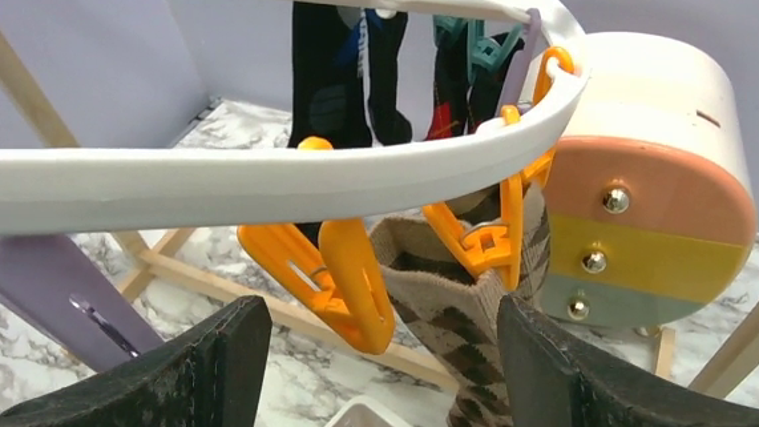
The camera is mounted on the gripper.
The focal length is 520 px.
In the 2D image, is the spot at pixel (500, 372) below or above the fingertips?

The spot at pixel (500, 372) appears below the fingertips in the 2D image.

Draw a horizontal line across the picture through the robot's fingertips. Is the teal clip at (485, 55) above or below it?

In the picture, the teal clip at (485, 55) is above the robot's fingertips.

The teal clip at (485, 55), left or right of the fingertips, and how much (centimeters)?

Probably 6 centimeters right.

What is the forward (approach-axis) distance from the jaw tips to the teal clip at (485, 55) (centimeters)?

About 19 centimeters.

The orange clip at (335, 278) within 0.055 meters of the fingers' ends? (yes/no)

Yes.

